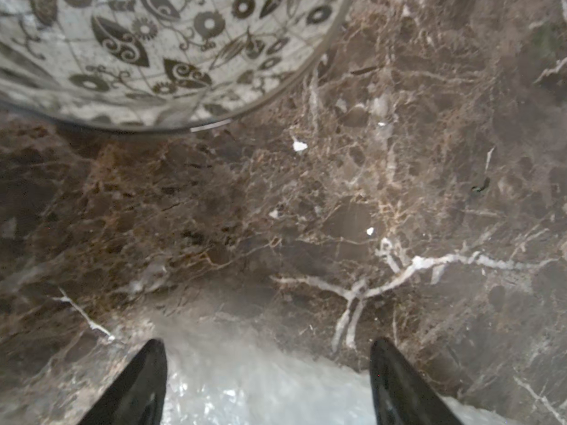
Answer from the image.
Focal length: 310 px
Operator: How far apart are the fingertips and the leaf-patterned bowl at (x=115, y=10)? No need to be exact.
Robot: roughly 5 in
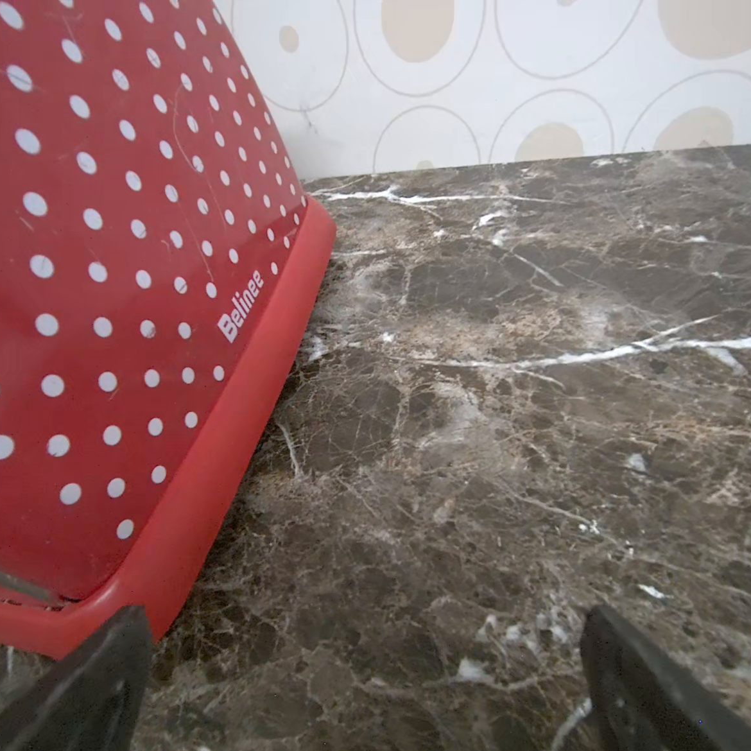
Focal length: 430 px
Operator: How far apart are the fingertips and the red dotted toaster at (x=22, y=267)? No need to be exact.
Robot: roughly 5 in
